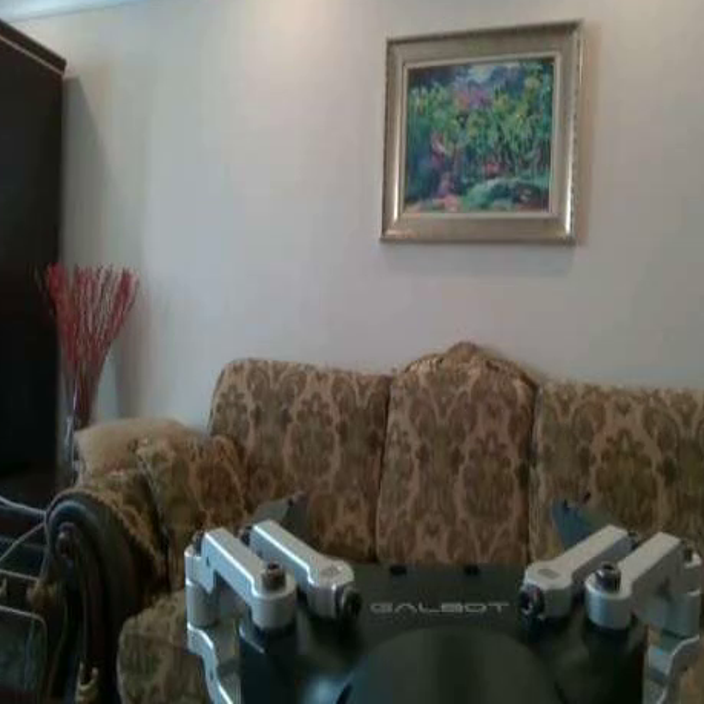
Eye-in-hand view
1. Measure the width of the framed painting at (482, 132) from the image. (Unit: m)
0.80 m
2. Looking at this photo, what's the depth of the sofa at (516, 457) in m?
1.74 m
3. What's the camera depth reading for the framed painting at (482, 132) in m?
2.08 m
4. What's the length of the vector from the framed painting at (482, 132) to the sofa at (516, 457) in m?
1.02 m
